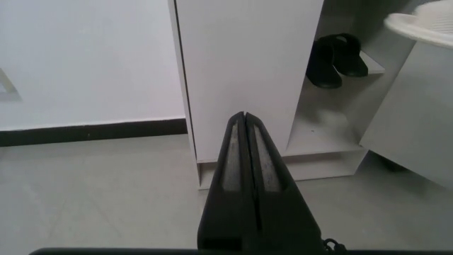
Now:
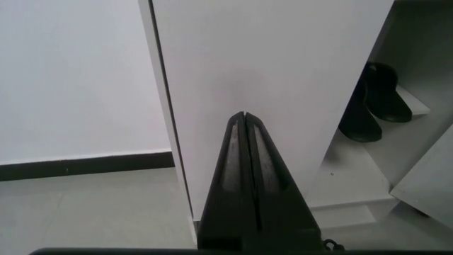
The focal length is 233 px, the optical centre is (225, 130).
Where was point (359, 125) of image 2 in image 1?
[326, 76]
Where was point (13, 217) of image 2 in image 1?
[45, 171]
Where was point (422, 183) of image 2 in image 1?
[380, 129]
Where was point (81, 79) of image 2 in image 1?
[106, 51]
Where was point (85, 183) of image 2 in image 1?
[104, 146]
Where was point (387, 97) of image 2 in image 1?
[351, 59]
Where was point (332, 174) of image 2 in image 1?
[312, 131]
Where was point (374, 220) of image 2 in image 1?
[349, 170]
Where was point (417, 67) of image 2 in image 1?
[376, 37]
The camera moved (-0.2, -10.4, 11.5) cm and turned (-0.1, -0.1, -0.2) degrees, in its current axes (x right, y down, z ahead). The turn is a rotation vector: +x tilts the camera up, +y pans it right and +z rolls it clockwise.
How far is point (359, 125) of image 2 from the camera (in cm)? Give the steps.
In image 1: (326, 76)
Lens distortion: small
Without the rotation = (326, 76) rotated by (0.1, 0.1, 0.2) degrees = (327, 76)
Parallax in y = 76 - 125 = -49 px
Pixels from centre = 76 - 130 = -54 px
Depth = (focal length * move down - pixels from centre * move ahead) / parallax = (233 * (-10.4) - (-54) * 11.5) / (-49) = (-2423.2 - (-621)) / (-49) = -1802.2 / (-49) = 36.8 cm
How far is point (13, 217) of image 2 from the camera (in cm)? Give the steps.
In image 1: (45, 171)
Lens distortion: small
Without the rotation = (45, 171) rotated by (0.1, 0.1, 0.2) degrees = (46, 170)
Parallax in y = 170 - 217 = -47 px
Pixels from centre = 170 - 130 = 40 px
Depth = (focal length * move down - pixels from centre * move ahead) / parallax = (233 * (-10.4) - 40 * 11.5) / (-47) = (-2423.2 - 460) / (-47) = -2883.2 / (-47) = 61.3 cm
